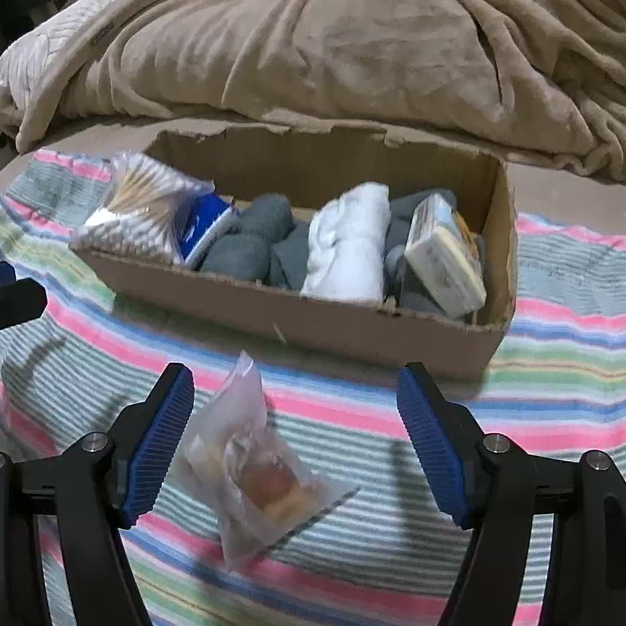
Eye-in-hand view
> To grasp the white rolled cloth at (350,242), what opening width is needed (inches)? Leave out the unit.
1.6
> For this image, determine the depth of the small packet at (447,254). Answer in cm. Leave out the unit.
16.3
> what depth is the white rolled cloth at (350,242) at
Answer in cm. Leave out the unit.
18.2
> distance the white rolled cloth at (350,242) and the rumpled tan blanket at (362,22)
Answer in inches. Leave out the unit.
11.7
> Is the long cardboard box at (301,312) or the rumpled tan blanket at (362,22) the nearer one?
long cardboard box
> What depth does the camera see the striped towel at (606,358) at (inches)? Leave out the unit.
6.5
